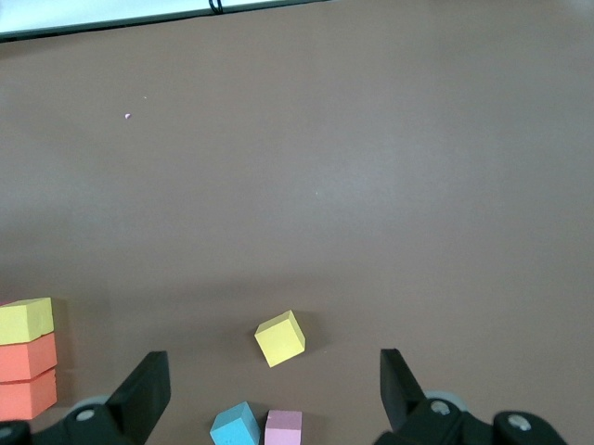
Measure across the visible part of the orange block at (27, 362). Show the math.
Actual span ~ 6.2 cm
Edges: (23, 343), (32, 378)
Span in the image = sqrt((32 - 23)**2 + (378 - 343)**2) = 36 px
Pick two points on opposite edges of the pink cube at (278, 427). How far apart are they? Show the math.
Actual span ~ 5.9 cm
Edges: (266, 427), (301, 429)
Span in the image = sqrt((301 - 266)**2 + (429 - 427)**2) = 35 px
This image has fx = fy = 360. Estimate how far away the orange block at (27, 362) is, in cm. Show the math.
Distance = focal length * actual span / span in the image = 360 * 6.2 / 36 = 62.0 cm
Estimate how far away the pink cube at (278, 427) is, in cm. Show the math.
Distance = focal length * actual span / span in the image = 360 * 5.9 / 35 = 60.7 cm
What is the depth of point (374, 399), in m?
0.637
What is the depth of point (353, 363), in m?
0.637
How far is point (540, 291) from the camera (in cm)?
62.3
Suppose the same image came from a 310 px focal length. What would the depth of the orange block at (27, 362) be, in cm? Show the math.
Distance = focal length * actual span / span in the image = 310 * 6.2 / 36 = 53.4 cm
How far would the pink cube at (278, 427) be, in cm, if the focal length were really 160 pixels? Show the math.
Distance = focal length * actual span / span in the image = 160 * 5.9 / 35 = 27.0 cm
